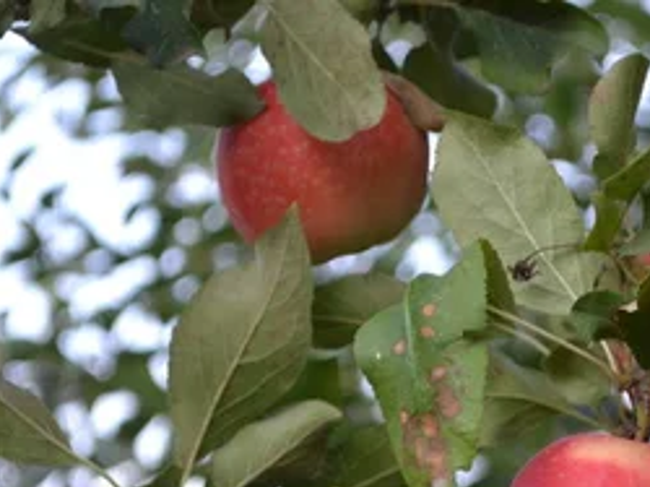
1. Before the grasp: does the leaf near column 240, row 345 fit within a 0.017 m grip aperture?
No.
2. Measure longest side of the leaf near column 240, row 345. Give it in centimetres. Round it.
Approximately 9 cm.
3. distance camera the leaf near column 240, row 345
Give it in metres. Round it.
Approximately 0.95 m.
